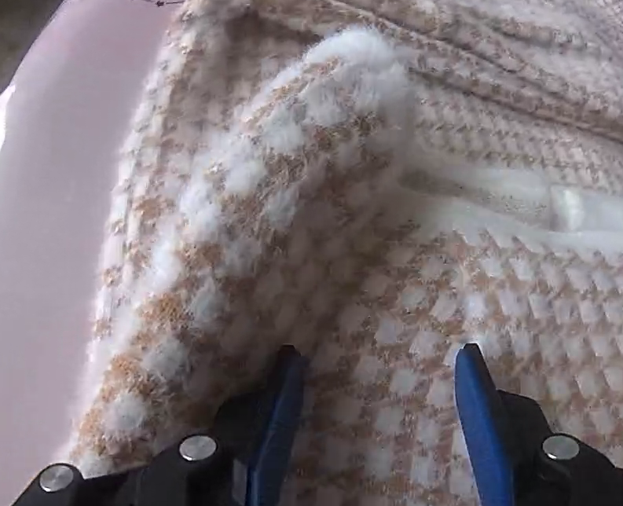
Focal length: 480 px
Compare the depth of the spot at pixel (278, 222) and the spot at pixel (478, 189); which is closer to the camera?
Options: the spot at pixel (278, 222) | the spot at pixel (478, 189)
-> the spot at pixel (278, 222)
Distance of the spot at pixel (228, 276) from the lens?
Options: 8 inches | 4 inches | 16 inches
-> 4 inches
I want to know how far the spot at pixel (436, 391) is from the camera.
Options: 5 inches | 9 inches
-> 5 inches
